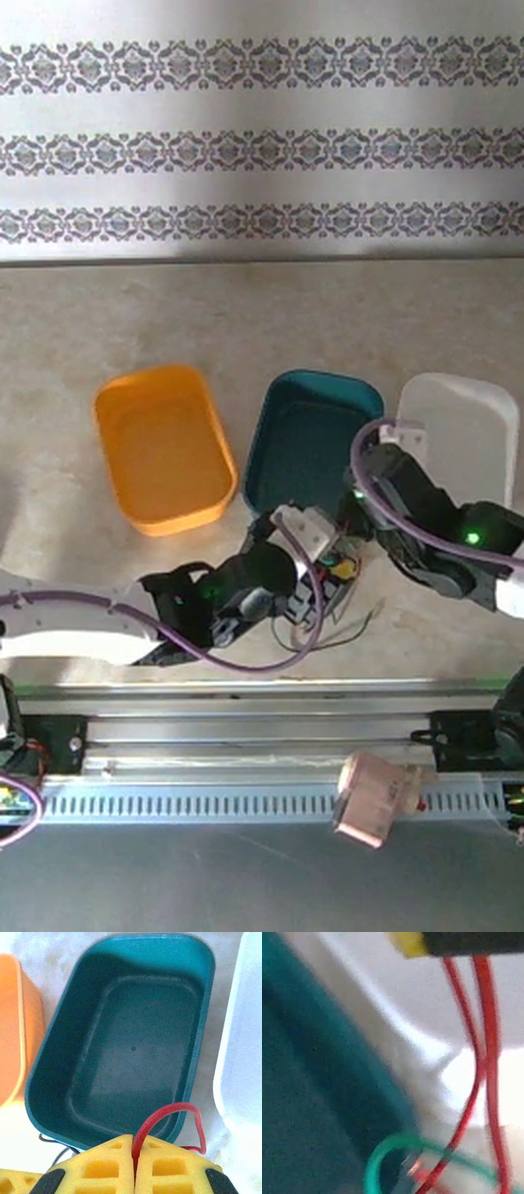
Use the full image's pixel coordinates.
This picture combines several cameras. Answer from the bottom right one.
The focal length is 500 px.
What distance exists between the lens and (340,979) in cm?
31.3

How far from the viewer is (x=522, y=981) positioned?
298 millimetres

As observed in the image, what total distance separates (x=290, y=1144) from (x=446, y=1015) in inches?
4.50

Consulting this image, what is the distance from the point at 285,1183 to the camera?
216mm

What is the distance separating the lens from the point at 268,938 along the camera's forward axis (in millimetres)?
287

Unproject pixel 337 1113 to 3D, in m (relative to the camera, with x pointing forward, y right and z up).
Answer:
(0.236, -0.026, -0.024)

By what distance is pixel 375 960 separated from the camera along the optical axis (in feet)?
1.048

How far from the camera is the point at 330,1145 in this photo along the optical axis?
22.7 cm

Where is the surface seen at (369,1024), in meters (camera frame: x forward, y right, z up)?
(0.284, -0.013, 0.021)

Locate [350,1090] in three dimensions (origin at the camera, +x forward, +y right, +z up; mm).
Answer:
(222, -19, -13)

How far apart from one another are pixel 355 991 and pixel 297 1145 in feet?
0.371

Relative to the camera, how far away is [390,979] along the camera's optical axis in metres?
0.306

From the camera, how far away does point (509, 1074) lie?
22.0cm

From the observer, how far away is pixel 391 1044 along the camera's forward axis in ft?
0.891
